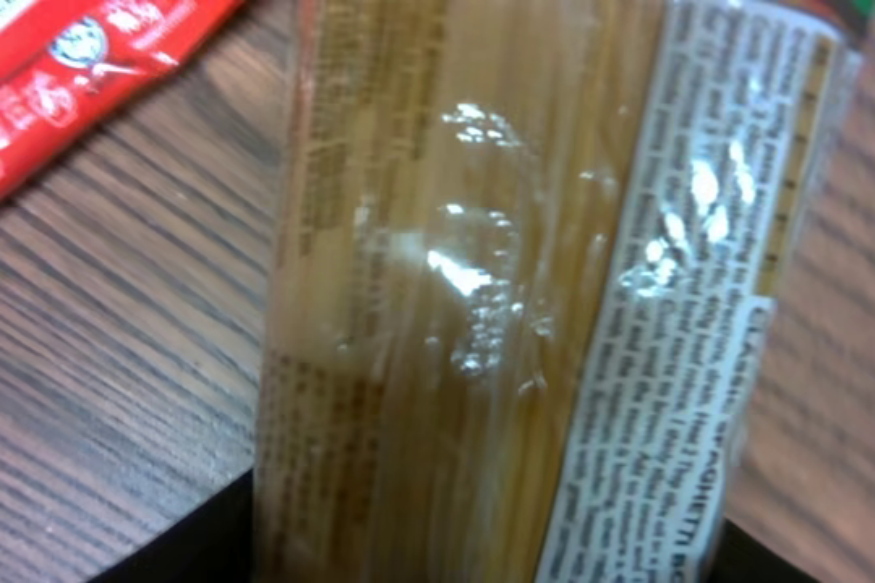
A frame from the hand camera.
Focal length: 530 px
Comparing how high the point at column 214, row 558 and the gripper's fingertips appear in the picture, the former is lower.
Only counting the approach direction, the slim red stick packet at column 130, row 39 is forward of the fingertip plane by 1.6 cm.
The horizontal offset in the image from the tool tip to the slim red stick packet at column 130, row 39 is 5.1 cm to the left.
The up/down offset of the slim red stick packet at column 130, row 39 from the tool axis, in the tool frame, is 7.3 cm up.
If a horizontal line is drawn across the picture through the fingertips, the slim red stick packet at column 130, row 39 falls above it.
